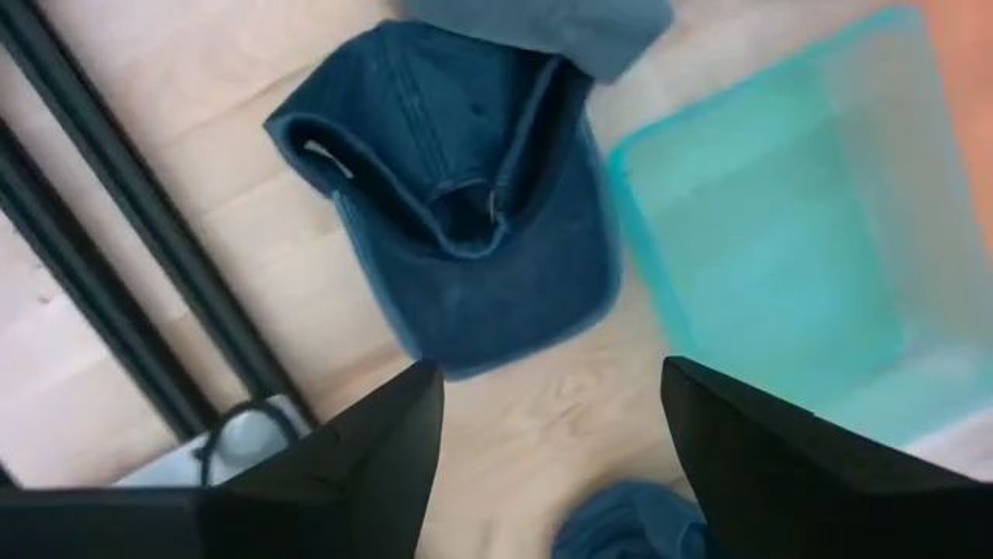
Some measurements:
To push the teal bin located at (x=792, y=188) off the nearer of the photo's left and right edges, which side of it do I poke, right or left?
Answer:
Left.
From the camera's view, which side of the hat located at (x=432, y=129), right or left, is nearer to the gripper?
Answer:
Right.
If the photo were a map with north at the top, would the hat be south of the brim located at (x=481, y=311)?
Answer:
No.
